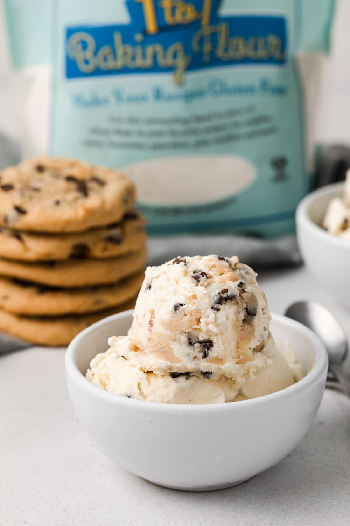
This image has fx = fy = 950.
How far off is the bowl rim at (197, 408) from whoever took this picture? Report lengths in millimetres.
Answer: about 396 mm
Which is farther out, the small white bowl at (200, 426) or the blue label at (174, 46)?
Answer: the blue label
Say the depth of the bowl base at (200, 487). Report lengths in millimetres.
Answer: about 421 mm
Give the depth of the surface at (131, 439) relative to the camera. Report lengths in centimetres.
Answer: about 40.6 cm
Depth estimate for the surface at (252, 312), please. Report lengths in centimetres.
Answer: about 42.8 cm
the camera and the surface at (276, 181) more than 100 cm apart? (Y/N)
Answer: N
